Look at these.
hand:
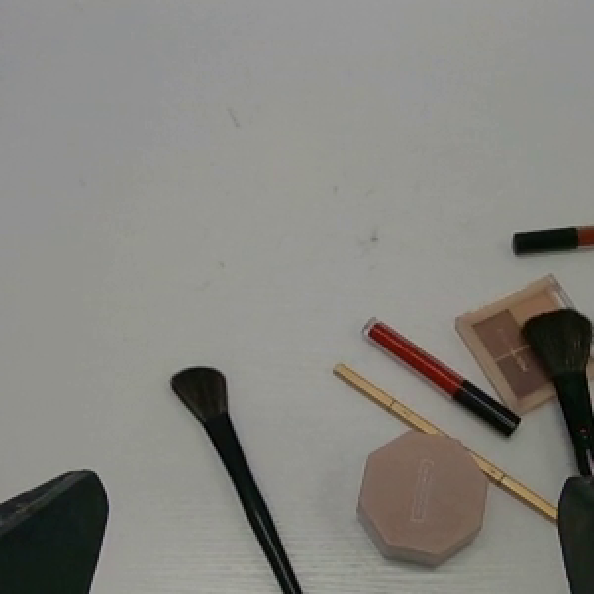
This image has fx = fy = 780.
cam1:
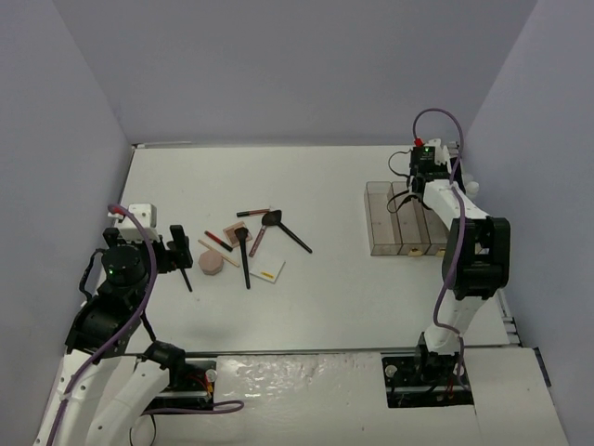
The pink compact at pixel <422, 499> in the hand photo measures 2.5 in across.
